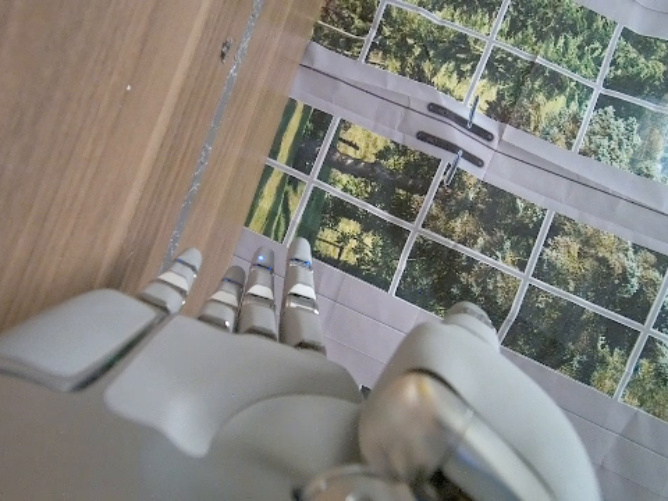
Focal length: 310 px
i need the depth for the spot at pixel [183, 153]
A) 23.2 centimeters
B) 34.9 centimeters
A
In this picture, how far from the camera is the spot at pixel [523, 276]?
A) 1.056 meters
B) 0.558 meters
B
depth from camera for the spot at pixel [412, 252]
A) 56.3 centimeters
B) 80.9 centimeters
A
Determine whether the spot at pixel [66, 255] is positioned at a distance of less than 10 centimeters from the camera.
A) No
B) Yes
A
